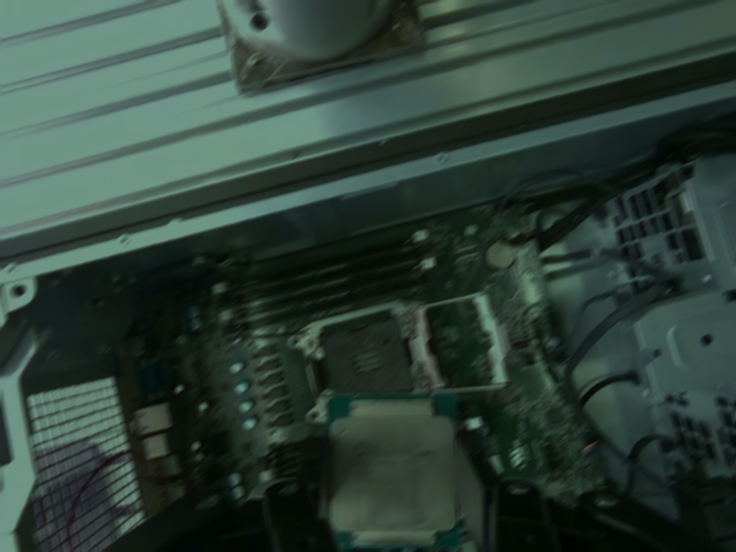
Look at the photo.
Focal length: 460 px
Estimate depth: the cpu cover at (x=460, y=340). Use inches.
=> ~13.1 inches.
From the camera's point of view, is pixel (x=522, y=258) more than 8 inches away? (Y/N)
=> Y.
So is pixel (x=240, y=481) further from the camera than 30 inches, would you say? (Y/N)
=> N.
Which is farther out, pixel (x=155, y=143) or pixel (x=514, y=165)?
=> Pixel (x=155, y=143).
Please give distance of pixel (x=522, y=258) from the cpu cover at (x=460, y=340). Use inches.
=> ~3.0 inches.
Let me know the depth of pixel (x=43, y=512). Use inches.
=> ~8.5 inches.
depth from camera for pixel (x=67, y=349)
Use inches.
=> ~9.4 inches.
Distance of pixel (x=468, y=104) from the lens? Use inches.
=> ~14.5 inches.
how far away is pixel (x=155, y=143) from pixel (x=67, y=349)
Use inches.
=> ~7.9 inches.
